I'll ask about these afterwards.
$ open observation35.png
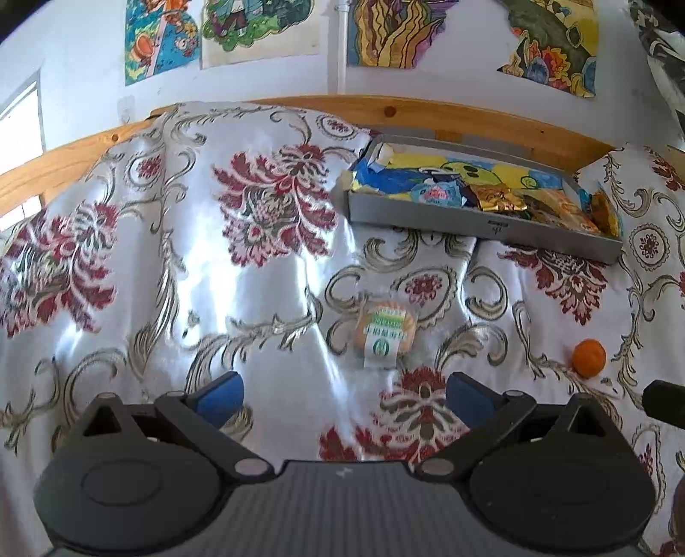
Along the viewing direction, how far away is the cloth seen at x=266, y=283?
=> Somewhere near 281 millimeters.
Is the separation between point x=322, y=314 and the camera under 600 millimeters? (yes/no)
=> Yes.
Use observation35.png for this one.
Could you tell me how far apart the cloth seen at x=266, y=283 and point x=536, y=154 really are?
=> I'd say 531 millimeters.
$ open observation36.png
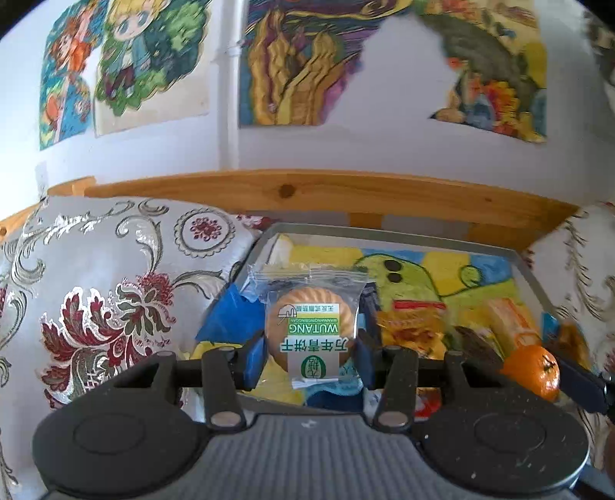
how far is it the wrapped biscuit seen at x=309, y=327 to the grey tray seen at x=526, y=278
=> About 329 millimeters apart.
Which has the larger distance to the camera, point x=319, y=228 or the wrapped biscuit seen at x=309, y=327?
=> Point x=319, y=228 sits farther back.
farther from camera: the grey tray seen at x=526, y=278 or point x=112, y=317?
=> It's the grey tray seen at x=526, y=278.
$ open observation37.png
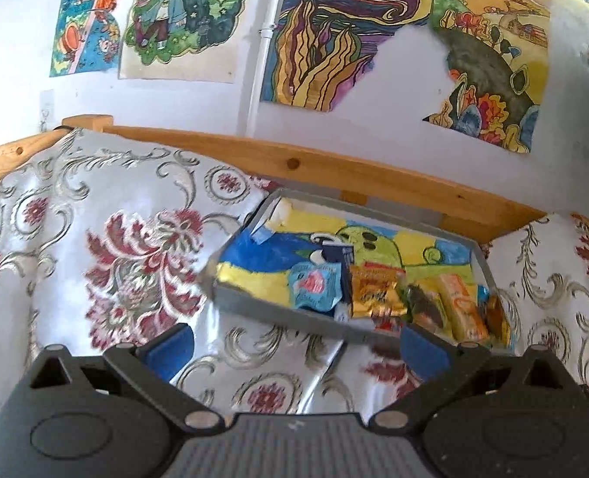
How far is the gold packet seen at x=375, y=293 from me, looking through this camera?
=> The depth is 351 millimeters.
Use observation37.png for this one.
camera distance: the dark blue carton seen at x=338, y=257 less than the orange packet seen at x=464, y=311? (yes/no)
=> No.
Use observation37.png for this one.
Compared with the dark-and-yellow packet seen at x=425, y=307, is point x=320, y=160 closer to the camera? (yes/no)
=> No.
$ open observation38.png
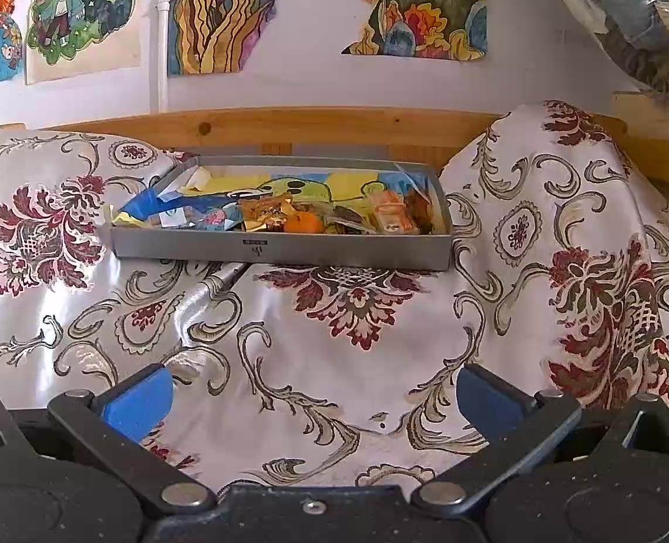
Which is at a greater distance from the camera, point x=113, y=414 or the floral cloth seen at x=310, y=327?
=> The floral cloth seen at x=310, y=327 is further.
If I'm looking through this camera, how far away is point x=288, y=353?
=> The depth is 345 millimeters.
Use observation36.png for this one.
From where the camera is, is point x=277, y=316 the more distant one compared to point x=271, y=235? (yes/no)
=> No.
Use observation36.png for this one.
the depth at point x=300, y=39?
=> Maybe 326 millimeters.
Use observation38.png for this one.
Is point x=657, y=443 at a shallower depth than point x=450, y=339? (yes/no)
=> Yes.
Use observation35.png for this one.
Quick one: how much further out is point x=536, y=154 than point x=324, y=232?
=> My estimate is 127 millimeters.
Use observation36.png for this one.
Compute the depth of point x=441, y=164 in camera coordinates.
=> 393 millimeters or so.
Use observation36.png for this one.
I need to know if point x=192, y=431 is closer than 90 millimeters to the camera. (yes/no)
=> Yes.
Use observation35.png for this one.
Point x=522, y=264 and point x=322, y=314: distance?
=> I'd say 217 millimeters.
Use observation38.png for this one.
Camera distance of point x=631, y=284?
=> Maybe 253 millimeters.
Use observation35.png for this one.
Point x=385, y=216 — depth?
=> Roughly 347 millimeters from the viewpoint.
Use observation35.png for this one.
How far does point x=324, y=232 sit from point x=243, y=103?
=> Estimated: 254 millimeters.
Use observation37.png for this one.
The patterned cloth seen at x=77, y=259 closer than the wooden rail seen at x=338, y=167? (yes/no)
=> Yes.
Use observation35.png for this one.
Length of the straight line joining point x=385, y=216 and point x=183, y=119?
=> roughly 302 millimeters
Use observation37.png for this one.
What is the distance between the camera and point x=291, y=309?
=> Close to 319 millimeters.
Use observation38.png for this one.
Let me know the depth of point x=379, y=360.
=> Roughly 344 millimeters from the viewpoint.
